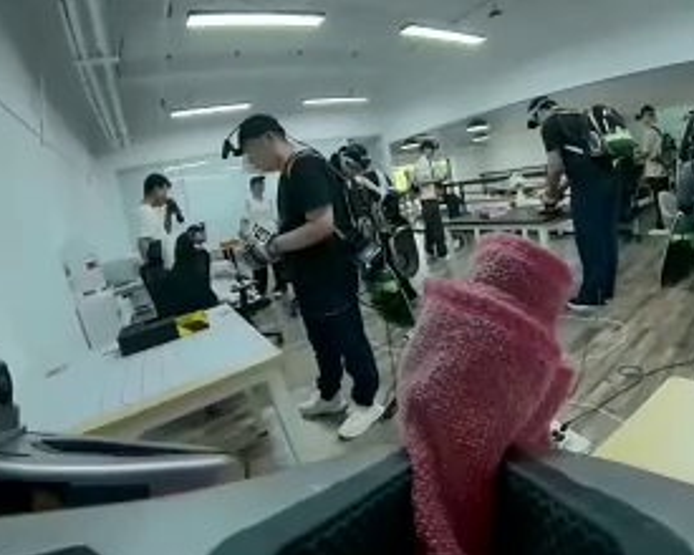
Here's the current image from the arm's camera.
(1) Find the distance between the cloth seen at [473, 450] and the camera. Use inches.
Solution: 3 in
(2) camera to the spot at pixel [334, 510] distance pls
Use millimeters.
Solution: 76 mm
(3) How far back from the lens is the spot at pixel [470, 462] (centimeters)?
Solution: 8 cm
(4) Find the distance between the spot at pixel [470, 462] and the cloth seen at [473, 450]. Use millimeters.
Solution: 3 mm
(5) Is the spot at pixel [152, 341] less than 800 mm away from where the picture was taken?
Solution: no
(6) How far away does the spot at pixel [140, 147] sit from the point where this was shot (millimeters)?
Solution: 5408 mm
